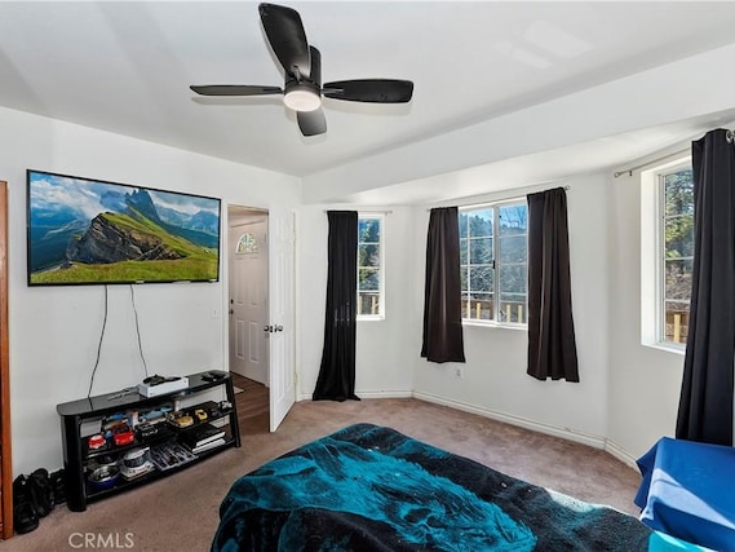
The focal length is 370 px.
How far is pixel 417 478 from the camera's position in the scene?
5.48 feet

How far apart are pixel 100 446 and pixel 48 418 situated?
47 centimetres

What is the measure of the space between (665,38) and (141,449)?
394 cm

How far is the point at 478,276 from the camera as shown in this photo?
399cm

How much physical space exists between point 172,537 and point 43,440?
4.16 ft

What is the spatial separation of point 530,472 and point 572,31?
2.80 meters

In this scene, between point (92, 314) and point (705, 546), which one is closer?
point (705, 546)

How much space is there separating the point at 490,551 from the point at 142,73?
2.70m

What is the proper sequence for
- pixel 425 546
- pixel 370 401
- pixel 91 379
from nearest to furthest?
pixel 425 546, pixel 91 379, pixel 370 401

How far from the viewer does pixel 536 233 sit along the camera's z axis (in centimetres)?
344

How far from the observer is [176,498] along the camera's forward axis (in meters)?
2.39

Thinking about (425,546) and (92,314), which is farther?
(92,314)

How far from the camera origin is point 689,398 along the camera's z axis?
217 centimetres

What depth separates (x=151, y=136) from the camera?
2.86m

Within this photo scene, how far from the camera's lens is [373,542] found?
4.04 feet

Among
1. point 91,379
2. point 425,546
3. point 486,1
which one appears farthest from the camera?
point 91,379

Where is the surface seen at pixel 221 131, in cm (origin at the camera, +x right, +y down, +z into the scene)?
(-112, -111, 278)

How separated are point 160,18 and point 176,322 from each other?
234cm

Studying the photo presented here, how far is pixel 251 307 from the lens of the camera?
4.93m

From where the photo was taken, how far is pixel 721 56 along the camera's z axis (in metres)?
1.89

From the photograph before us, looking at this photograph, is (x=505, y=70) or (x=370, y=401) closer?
(x=505, y=70)

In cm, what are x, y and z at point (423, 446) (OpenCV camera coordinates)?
(29, 91, 197)

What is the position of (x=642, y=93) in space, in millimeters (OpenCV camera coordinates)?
(1525, -1012, 2096)
